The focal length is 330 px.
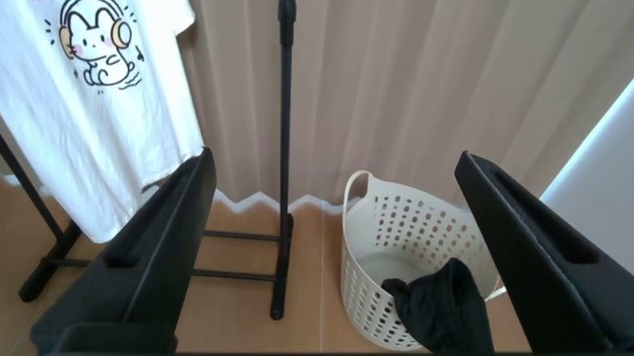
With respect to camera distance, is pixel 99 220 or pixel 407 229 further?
pixel 407 229

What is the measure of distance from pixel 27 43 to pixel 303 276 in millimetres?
901

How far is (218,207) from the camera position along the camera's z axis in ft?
4.28

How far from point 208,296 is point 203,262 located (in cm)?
13.7

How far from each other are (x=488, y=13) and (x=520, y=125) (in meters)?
0.43

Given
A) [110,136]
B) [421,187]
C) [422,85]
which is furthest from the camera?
[421,187]

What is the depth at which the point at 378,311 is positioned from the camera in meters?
0.80

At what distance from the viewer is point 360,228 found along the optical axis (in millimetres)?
1025

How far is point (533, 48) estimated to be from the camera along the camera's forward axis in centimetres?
93.0

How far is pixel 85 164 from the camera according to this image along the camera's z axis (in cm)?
69.6

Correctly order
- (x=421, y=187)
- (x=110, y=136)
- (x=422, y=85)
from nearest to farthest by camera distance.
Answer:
(x=110, y=136) → (x=422, y=85) → (x=421, y=187)

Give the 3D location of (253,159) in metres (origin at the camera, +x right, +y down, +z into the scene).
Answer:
(-0.241, -0.068, 1.230)

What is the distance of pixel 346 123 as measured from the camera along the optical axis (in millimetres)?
1096

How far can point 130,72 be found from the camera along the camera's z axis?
72.7cm

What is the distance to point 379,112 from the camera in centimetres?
106.5

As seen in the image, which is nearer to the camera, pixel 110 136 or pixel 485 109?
pixel 110 136

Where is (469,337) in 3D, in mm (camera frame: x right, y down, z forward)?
(294, 307, 619)

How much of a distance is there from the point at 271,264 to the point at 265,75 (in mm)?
623

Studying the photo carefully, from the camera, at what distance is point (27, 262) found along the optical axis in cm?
103.6

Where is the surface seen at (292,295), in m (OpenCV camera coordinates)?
(-0.079, 0.374, 1.022)

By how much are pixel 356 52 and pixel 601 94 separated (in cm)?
80.3

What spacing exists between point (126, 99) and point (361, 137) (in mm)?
713

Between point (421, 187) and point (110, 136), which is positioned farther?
point (421, 187)
